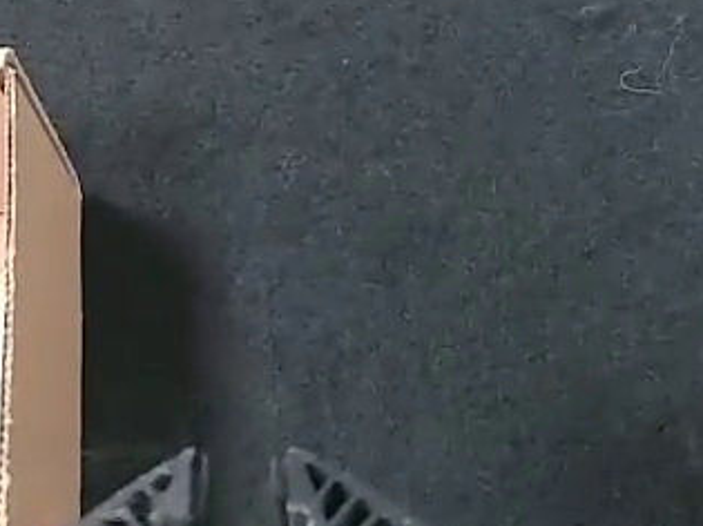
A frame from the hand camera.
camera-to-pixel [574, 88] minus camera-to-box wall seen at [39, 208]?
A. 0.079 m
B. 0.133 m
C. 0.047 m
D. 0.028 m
C. 0.047 m
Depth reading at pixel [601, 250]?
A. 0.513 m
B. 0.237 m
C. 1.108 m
B. 0.237 m
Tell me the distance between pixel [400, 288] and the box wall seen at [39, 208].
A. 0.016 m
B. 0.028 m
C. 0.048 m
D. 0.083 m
D. 0.083 m
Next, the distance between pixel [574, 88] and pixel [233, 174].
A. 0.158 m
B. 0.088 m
B. 0.088 m
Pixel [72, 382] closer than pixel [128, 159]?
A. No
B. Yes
B. Yes
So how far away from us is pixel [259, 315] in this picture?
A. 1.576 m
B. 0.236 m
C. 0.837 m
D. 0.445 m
B. 0.236 m
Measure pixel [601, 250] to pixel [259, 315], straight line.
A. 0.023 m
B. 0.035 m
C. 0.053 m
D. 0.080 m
D. 0.080 m
